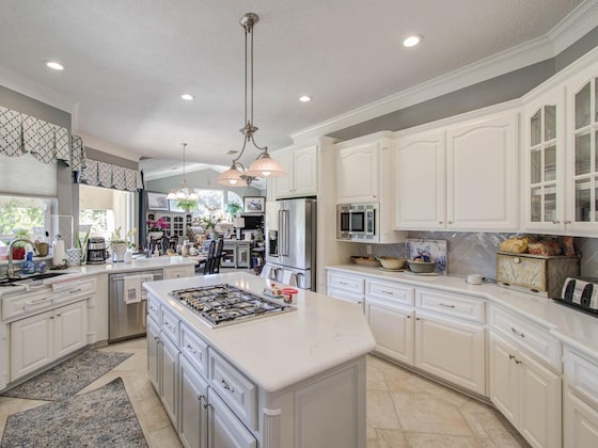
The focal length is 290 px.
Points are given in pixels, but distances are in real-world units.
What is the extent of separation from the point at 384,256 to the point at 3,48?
396 centimetres

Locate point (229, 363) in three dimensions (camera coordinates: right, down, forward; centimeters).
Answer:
(-29, 58, 119)

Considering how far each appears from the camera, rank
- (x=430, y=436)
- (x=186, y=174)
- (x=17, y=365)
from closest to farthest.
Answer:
1. (x=430, y=436)
2. (x=17, y=365)
3. (x=186, y=174)

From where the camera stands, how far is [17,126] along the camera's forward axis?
8.73 ft

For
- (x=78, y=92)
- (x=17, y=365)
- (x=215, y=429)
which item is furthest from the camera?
(x=78, y=92)

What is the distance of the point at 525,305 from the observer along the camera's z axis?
187 centimetres

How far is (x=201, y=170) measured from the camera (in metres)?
9.82

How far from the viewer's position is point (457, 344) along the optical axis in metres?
2.35

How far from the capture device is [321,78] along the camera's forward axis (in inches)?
107

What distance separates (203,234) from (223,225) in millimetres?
706

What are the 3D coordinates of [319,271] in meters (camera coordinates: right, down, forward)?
(0.24, 0.57, 3.47)

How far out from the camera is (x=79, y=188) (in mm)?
4298

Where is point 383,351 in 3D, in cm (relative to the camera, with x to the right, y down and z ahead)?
(83, 126, 287)

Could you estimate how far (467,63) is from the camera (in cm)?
254

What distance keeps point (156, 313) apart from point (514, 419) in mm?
2502

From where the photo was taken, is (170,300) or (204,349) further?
(170,300)

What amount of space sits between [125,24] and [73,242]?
2769 millimetres

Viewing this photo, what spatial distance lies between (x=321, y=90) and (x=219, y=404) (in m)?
2.83

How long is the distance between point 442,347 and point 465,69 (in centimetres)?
243

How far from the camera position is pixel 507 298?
6.74ft

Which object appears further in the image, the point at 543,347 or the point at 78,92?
the point at 78,92

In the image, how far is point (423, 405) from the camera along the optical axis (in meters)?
2.26

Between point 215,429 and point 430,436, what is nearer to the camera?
point 215,429
